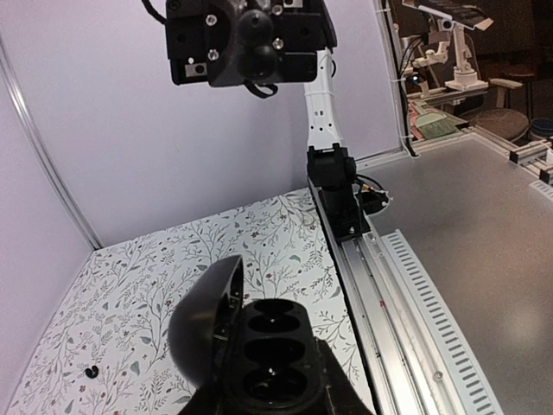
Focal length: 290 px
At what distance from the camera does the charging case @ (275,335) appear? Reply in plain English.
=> Depth: 3.1 in.
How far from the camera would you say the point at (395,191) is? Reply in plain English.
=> Its depth is about 24.3 in.
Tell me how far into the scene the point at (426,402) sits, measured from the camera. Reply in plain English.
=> 9.6 in, roughly.
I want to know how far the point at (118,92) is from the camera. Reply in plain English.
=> It's 26.2 in away.
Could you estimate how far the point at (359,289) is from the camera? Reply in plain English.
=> Approximately 16.7 in.
